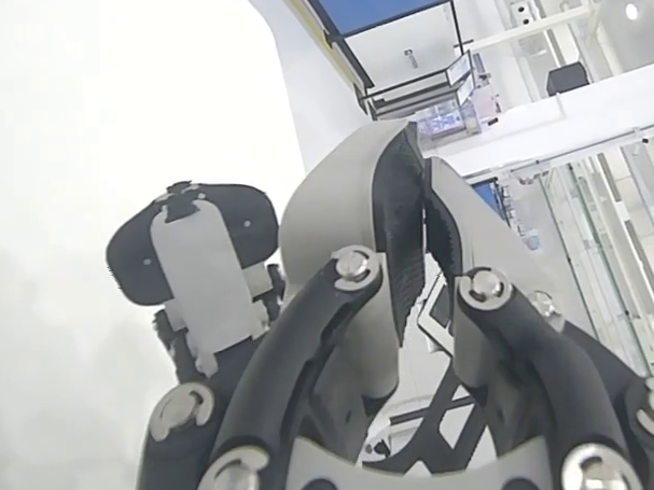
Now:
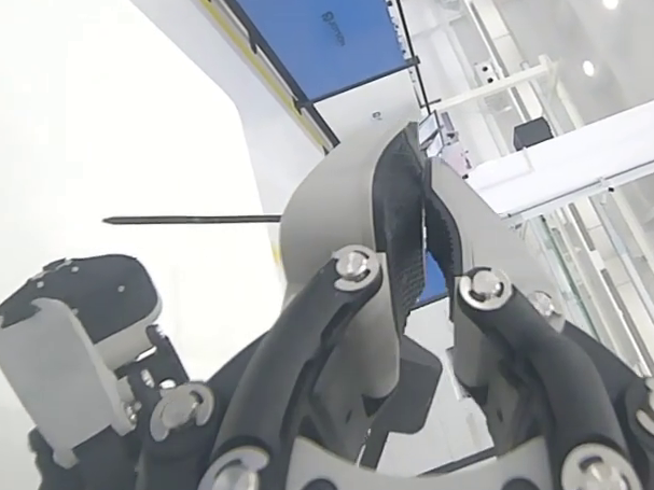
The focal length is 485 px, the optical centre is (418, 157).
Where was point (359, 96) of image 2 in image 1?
[392, 31]
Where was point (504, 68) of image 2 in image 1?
[542, 9]
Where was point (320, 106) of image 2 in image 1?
[352, 40]
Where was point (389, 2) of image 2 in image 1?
out of view
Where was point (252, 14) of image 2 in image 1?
out of view
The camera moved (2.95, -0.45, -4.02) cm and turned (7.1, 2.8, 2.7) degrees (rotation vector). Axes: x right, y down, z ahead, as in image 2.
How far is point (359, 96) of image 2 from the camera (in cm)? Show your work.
In image 1: (392, 31)
Lens distortion: small
Corrected for the turn = (392, 31) rotated by (-7.1, -2.8, -2.7) degrees = (365, 95)
Shift in x = 365 − 359 = 6 px, too small to triangulate
Depth ≈ 401.6 cm
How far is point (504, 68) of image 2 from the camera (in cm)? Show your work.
In image 1: (542, 9)
Lens distortion: small
Corrected for the turn = (542, 9) rotated by (-7.1, -2.8, -2.7) degrees = (508, 69)
Shift in x = 508 − 504 = 4 px, too small to triangulate
Depth ≈ 524.1 cm
